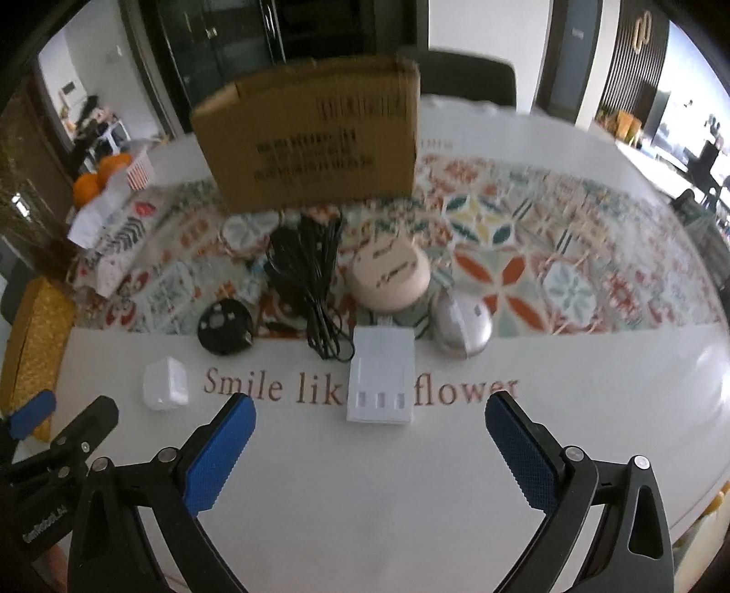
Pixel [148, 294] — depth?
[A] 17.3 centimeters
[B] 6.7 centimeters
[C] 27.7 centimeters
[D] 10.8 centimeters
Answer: C
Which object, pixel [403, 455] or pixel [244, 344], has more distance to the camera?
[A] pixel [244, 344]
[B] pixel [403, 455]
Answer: A
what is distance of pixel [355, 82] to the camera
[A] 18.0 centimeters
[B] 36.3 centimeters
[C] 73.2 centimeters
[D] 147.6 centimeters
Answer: A
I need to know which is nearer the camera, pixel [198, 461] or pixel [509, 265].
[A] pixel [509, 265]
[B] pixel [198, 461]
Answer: B
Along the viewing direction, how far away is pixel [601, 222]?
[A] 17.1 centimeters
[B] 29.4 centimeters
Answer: B
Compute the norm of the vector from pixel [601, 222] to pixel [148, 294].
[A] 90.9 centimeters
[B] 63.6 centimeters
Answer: B
